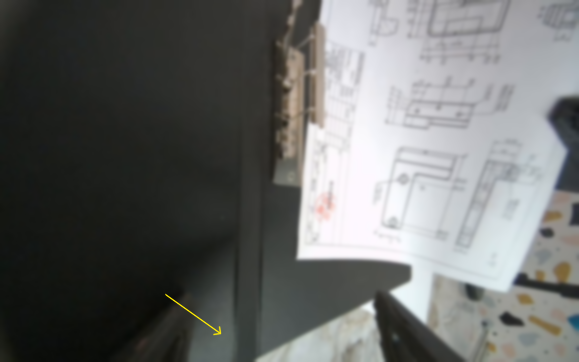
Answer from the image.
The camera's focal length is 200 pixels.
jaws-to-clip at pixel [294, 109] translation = Right 8 mm, up 71 mm and forward 95 mm
